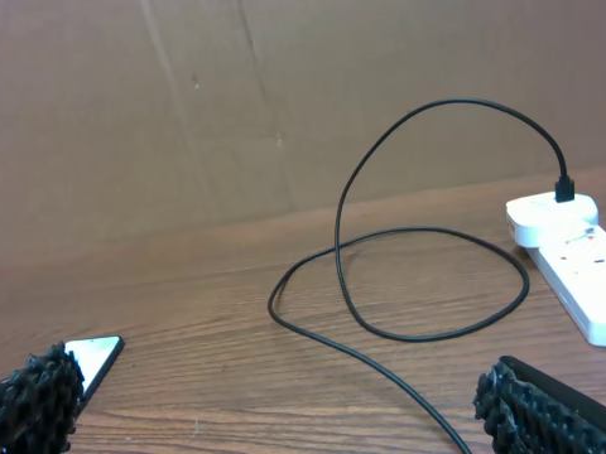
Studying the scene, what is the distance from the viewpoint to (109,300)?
54.5cm

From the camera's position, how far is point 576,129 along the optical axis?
536 mm

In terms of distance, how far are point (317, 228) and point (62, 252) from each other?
513mm

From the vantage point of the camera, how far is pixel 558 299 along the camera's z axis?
0.347 meters

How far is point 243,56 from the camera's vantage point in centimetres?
56.9

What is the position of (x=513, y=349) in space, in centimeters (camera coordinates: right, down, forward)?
(15.9, 9.3, 31.3)

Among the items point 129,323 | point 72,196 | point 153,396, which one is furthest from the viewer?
point 72,196

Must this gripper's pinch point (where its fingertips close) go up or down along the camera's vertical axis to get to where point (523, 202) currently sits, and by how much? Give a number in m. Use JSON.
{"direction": "up", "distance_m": 0.058}

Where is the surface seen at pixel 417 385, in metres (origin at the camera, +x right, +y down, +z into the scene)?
(0.085, 0.118, 0.307)

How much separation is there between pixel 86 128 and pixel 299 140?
0.357 metres

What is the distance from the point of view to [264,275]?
0.504 metres

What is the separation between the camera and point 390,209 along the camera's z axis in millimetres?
575

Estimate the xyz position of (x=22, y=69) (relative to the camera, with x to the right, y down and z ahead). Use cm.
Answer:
(-45.0, -25.2, 63.7)

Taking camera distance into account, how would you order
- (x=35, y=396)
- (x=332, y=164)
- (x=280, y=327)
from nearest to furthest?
1. (x=35, y=396)
2. (x=280, y=327)
3. (x=332, y=164)

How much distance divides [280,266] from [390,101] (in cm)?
27.0

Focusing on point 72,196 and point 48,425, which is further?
point 72,196

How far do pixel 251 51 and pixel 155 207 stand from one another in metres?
0.313

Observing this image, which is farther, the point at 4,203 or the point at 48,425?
the point at 4,203

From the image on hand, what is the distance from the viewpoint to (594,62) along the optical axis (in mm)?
500

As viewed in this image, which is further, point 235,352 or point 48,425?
point 235,352

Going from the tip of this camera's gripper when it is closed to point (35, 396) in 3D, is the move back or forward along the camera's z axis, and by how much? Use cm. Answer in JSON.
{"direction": "back", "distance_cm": 2.1}

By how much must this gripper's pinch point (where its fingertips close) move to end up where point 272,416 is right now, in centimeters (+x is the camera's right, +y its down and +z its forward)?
(-2.1, 11.1, 21.9)

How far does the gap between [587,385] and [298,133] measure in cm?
45.3

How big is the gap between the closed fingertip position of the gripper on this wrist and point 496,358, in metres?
0.269

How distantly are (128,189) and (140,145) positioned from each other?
0.089 m

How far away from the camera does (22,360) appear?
1.539 ft

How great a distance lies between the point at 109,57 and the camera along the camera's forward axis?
23.75 inches
